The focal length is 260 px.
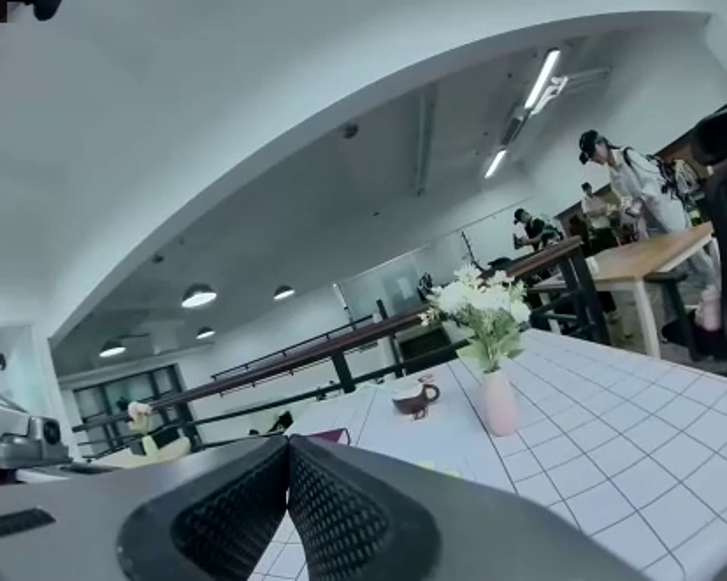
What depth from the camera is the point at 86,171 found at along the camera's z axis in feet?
4.473

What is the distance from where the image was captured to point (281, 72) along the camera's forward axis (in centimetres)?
131.8

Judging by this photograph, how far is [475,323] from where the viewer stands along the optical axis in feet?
1.664

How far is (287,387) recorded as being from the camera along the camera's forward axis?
5.057 m

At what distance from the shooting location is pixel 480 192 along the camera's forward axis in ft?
17.720

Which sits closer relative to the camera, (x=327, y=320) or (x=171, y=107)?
(x=171, y=107)

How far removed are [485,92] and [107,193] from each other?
4.964m

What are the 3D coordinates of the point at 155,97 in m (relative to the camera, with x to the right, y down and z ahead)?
(-1.413, -1.472, 1.301)

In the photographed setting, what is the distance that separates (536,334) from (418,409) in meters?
0.551

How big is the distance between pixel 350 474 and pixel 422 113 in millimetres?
4435

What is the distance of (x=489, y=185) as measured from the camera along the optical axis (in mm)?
5380

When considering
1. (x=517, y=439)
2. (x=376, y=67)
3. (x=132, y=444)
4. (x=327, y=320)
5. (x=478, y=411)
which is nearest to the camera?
(x=517, y=439)

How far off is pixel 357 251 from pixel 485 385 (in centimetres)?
497.6

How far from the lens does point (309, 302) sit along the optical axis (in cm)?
519.6

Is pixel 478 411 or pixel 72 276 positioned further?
pixel 72 276

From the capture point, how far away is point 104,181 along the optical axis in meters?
1.415

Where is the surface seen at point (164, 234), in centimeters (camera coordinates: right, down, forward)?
(-138.4, -42.3, 151.2)

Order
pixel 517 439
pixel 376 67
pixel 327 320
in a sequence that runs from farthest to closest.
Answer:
pixel 327 320 → pixel 376 67 → pixel 517 439

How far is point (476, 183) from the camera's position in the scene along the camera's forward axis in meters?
5.400

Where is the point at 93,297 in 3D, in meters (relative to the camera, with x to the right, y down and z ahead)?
(-2.380, 0.045, 1.599)

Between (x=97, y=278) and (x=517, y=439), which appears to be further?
(x=97, y=278)

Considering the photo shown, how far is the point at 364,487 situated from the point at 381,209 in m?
5.622

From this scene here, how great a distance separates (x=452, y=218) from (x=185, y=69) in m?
5.109
